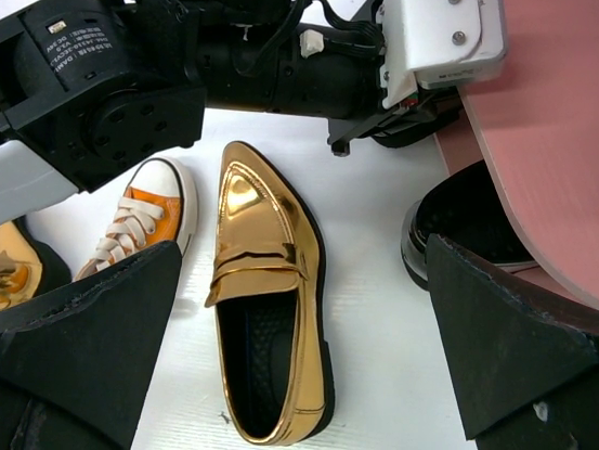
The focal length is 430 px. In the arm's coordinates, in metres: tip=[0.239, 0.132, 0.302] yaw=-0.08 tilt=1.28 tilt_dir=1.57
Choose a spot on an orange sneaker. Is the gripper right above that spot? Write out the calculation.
Orange sneaker: pixel (158, 205)
Where the gripper would land: (387, 325)
Offset right in the picture ≈ -0.222 m
Offset up in the picture ≈ 0.122 m
Picture right, in the arm's axes = (cos(yaw), sin(yaw)) = (cos(-0.08), sin(-0.08)) = (0.997, -0.080)
Picture up, in the arm's axes = (-sin(yaw), cos(yaw)) = (0.080, 0.997)
Move = offset right × picture right + offset up × picture up = -0.222 × (0.997, -0.080) + 0.122 × (0.080, 0.997) = (-0.212, 0.139) m
Goal = tip + move = (0.239, 0.132) + (-0.212, 0.139) = (0.027, 0.271) m
Length of the move = √((-0.212)² + 0.139²) = 0.254 m
Lined up (within 0.02 m)? 0.254 ≥ 0.02, so no
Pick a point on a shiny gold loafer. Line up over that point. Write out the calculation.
Shiny gold loafer: pixel (267, 286)
Where the gripper would land: (387, 325)
Offset right in the picture ≈ -0.086 m
Offset up in the picture ≈ 0.025 m
Picture right, in the arm's axes = (cos(yaw), sin(yaw)) = (cos(-0.08), sin(-0.08)) = (0.997, -0.080)
Picture up, in the arm's axes = (-sin(yaw), cos(yaw)) = (0.080, 0.997)
Move = offset right × picture right + offset up × picture up = -0.086 × (0.997, -0.080) + 0.025 × (0.080, 0.997) = (-0.084, 0.032) m
Goal = tip + move = (0.239, 0.132) + (-0.084, 0.032) = (0.155, 0.164) m
Length of the move = √((-0.084)² + 0.032²) = 0.090 m
Lined up already (within 0.02 m)? 0.090 ≥ 0.02, so no
